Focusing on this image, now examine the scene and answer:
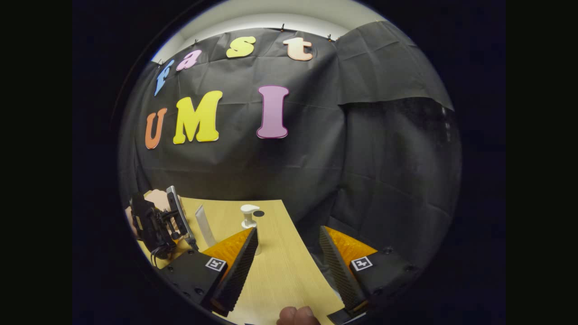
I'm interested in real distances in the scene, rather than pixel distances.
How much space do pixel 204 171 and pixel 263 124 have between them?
442 mm

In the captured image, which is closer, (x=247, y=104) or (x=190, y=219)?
(x=190, y=219)

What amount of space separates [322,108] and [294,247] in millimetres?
829

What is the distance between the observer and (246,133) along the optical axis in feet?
2.250

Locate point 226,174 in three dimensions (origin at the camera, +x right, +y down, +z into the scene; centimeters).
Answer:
(-34.8, 5.4, 72.1)

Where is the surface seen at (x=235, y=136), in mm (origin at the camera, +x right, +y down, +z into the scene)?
(-286, -170, 681)

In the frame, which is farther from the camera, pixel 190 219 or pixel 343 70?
pixel 343 70

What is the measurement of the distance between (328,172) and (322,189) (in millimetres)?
132

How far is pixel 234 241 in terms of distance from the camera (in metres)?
0.106

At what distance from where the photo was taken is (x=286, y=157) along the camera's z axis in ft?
2.562

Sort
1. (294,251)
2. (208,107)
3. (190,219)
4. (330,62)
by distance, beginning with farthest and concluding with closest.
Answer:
1. (330,62)
2. (208,107)
3. (190,219)
4. (294,251)

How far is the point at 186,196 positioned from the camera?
68.8 centimetres

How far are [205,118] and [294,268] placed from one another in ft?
2.812

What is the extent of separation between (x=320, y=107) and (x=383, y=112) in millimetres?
380

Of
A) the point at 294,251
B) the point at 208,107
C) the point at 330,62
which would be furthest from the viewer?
the point at 330,62

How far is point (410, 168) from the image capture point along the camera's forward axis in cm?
48.7

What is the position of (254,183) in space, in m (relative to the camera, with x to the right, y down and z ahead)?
(-0.198, 0.115, 0.770)

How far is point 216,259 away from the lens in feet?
0.217

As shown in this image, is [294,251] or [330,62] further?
[330,62]

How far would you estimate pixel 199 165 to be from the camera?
26.60 inches

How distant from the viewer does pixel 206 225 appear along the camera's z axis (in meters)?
0.325

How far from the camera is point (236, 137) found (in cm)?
68.3

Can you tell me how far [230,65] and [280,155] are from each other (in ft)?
2.378
